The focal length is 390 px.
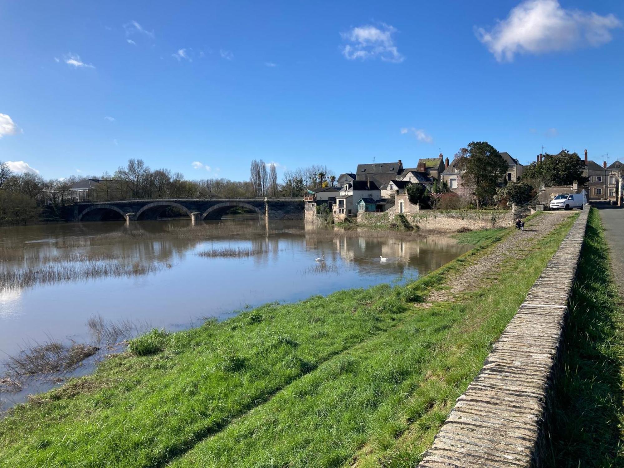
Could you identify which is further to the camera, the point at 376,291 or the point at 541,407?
the point at 376,291

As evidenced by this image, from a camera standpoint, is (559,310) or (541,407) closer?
(541,407)

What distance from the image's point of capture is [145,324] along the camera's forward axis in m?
12.5

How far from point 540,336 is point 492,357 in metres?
0.63

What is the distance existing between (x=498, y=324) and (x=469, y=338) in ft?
1.46

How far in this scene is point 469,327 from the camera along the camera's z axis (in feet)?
20.6

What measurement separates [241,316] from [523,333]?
925 centimetres

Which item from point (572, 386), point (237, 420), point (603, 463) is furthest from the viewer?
point (237, 420)

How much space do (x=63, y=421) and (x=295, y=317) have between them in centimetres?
557

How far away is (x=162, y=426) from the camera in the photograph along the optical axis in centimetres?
543

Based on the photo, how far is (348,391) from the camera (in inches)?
212

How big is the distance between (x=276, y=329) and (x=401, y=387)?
16.0 feet

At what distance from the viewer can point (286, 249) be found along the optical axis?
30.4 meters

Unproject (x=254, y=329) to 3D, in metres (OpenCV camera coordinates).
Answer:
(-1.49, 2.47, 9.96)

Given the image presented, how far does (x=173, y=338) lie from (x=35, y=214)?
2566 inches

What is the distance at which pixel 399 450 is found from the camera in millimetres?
3184

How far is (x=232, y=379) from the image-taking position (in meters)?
6.50

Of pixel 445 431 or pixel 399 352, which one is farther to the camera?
pixel 399 352

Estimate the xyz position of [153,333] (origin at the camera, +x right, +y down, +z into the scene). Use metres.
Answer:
(-4.25, 2.66, 10.34)

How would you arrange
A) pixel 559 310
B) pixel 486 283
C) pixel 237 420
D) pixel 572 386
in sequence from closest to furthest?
pixel 572 386
pixel 559 310
pixel 237 420
pixel 486 283

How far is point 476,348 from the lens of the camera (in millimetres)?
4691

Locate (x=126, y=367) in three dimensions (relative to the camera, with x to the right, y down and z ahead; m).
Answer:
(-4.16, 2.98, 8.63)

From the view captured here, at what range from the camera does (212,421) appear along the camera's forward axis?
18.0 ft
